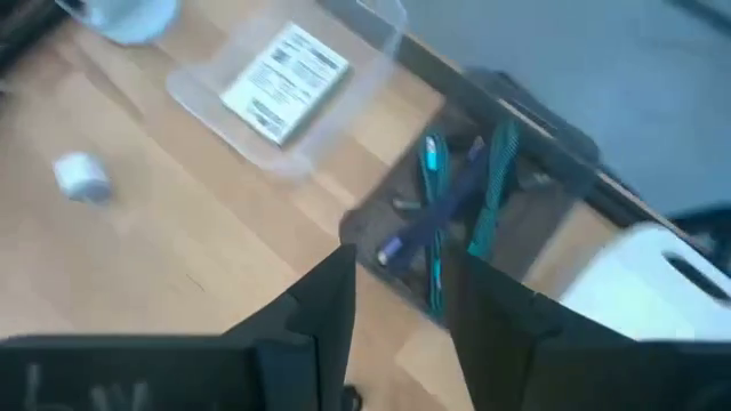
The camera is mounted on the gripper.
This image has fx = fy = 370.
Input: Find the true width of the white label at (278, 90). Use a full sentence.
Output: To grasp the white label at (278, 90), the gripper must open about 11.2 centimeters.
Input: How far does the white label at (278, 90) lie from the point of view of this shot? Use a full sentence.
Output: The camera sees the white label at (278, 90) at a depth of 37.9 centimeters.
